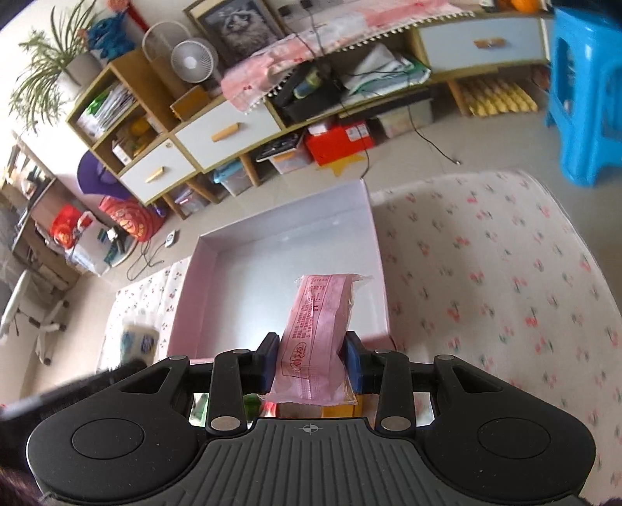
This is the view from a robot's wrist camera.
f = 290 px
By my estimate, the surface at column 268, row 256 is 38 cm from the camera.
The vector from the surface at column 137, row 210 to the surface at column 437, row 245 has a length of 148 cm.
The z-distance from the camera to the surface at column 137, row 210 is 130 cm.
Out of the surface at column 437, row 245 and the surface at column 110, row 271, the one further from the camera is the surface at column 110, row 271.
Between the surface at column 114, row 164 and the surface at column 371, row 318, the one lying at greater depth is the surface at column 114, row 164.
The distance from the surface at column 110, row 271 to the surface at column 268, row 256 is 166 cm.
